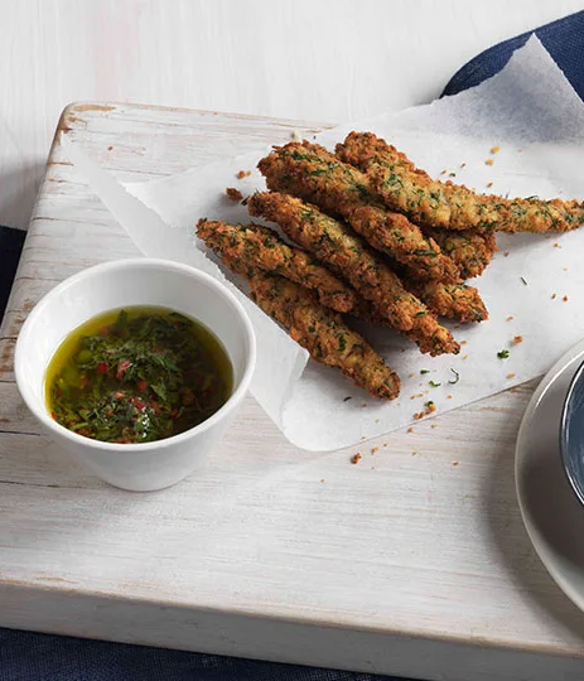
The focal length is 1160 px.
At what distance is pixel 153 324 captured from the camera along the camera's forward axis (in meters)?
1.93

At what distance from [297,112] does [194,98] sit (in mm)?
252

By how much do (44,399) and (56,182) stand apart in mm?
613

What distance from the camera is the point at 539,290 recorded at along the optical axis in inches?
86.1

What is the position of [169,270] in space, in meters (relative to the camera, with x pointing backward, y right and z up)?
(-1.89, -0.20, 0.11)

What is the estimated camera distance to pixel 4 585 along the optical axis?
1798 millimetres

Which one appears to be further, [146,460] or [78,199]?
[78,199]

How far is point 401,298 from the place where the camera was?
2040 mm

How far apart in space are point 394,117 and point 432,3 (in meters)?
0.82

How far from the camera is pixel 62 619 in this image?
1884 mm

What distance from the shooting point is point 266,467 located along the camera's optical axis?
1.94 meters

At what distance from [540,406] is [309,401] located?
1.31 ft

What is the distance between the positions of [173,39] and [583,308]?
135 centimetres

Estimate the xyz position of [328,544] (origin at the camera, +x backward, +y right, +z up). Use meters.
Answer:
(-1.86, 0.06, -0.33)

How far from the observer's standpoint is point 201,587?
180 cm

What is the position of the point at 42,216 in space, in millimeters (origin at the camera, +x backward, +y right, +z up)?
(-2214, -476, 237)

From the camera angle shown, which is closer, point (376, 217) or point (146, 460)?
point (146, 460)

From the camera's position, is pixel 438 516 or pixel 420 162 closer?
pixel 438 516

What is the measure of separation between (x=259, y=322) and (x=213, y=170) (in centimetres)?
41

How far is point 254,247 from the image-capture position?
2109mm

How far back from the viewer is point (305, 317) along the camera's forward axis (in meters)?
2.06
